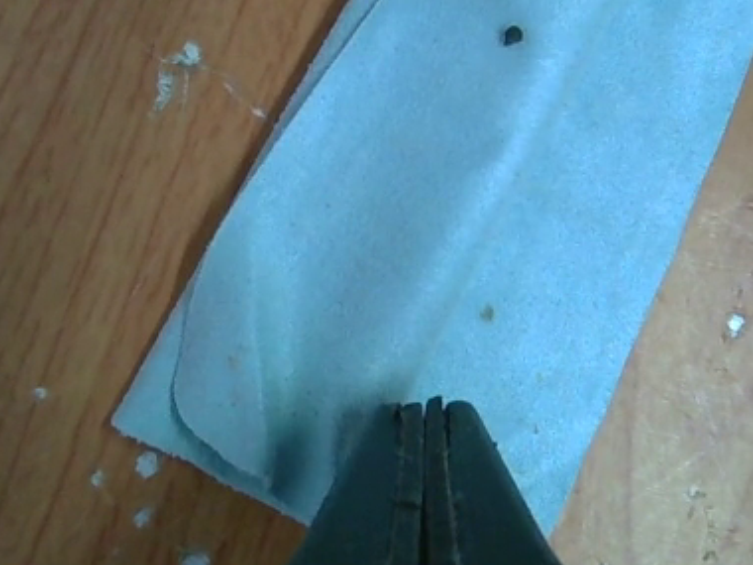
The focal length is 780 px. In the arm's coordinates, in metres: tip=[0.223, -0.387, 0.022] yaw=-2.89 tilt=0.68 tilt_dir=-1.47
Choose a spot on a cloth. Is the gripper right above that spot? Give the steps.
Cloth: at (452, 225)
Going straight down, the gripper lands at: (420, 453)
Error right in the image ≈ 0.006 m
Error up in the image ≈ 0.030 m
Image right, in the arm's axes = (cos(yaw), sin(yaw)) = (cos(-2.89), sin(-2.89)) = (-0.969, -0.249)
Image up, in the arm's axes = (-sin(yaw), cos(yaw)) = (0.249, -0.969)
Move = error right * image right + error up * image up = 0.006 * (-0.969, -0.249) + 0.030 * (0.249, -0.969) = (0.002, -0.031) m
Target = tip + move = (0.223, -0.387) + (0.002, -0.031) = (0.225, -0.418) m
Distance to move = sqrt(0.002^2 + (-0.031)^2) = 0.031 m
Lined up (within 0.02 m)? 0.031 >= 0.02, so no
